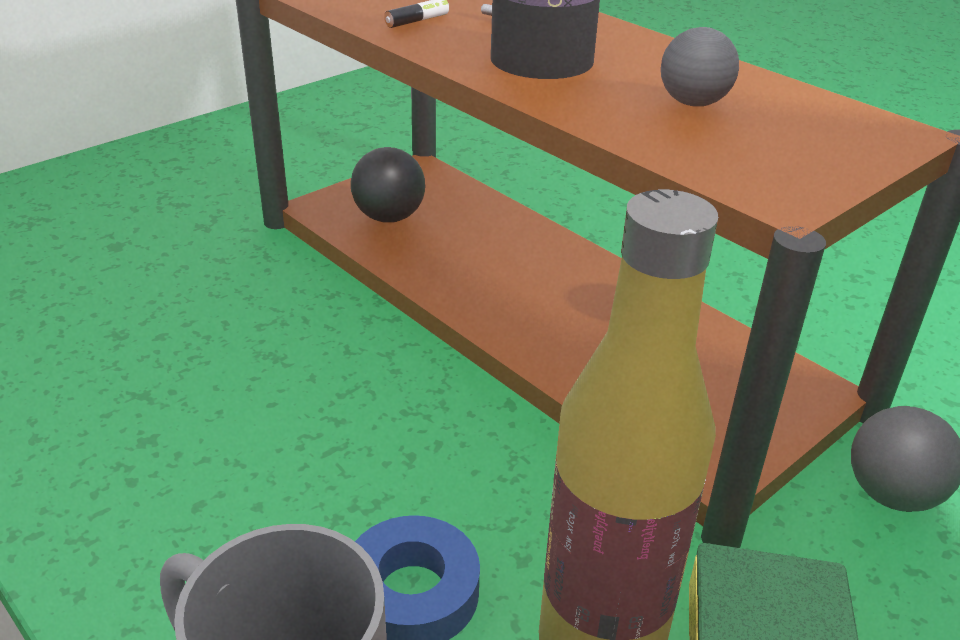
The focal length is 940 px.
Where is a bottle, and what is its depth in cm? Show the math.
Position in the image: (634, 438)
Endpoints: (561, 410), (714, 426)
Span in pixels = sqrt((714 - 561)^2 + (426 - 410)^2) = 154 px
True span ≈ 5.7 cm
Depth = focal length * true span / span in pixels = 940 * 5.7 / 154 = 34.8 cm
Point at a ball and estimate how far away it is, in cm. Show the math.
Position in the image: (699, 66)
Endpoints: (671, 95), (728, 38)
Span in pixels = sqrt((728 - 671)^2 + (95 - 38)^2) = 81 px
True span ≈ 3.9 cm
Depth = focal length * true span / span in pixels = 940 * 3.9 / 81 = 45.3 cm
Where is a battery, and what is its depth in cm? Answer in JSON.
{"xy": [416, 13], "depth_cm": 58.6}
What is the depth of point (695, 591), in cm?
44.3
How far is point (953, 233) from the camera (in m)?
0.495
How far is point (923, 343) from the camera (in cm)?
64.2
